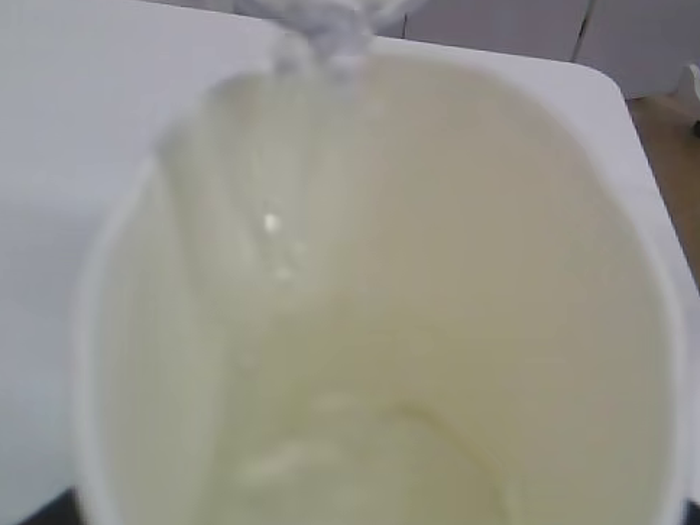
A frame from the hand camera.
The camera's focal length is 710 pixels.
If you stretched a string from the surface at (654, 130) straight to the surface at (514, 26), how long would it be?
0.430 metres

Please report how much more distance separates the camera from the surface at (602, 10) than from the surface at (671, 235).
1.131 metres

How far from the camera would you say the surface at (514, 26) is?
1.468 metres

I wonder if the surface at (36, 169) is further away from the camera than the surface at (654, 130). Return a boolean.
False

